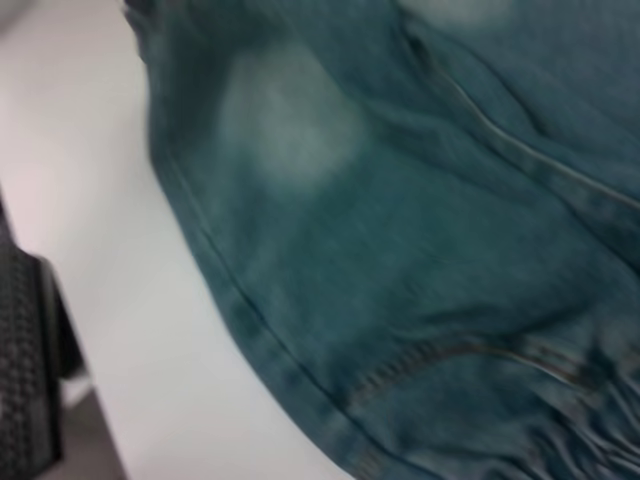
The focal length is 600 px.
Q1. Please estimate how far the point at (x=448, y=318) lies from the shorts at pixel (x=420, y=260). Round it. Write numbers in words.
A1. Four centimetres

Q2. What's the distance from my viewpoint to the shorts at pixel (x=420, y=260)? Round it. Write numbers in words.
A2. Thirty-two centimetres

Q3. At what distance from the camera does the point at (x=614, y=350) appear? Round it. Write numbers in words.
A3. Twenty-five centimetres

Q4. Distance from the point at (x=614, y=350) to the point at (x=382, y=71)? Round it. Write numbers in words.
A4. Twenty-two centimetres

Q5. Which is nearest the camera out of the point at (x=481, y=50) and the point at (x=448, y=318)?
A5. The point at (x=448, y=318)

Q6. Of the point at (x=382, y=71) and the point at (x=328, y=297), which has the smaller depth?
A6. The point at (x=328, y=297)

